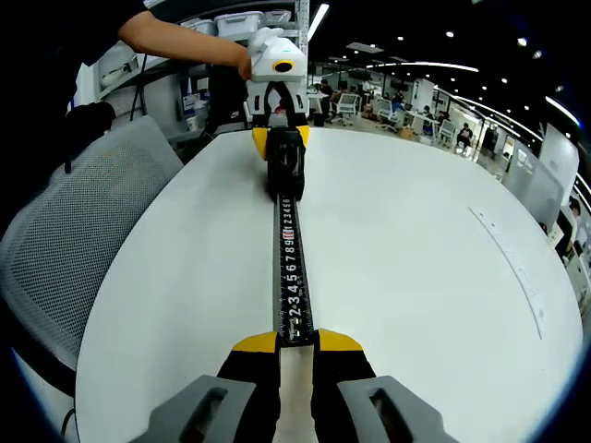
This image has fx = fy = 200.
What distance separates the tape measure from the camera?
The camera's distance to the tape measure comes out to 4.7 in.
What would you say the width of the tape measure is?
In reality, the tape measure is 1.0 in wide.
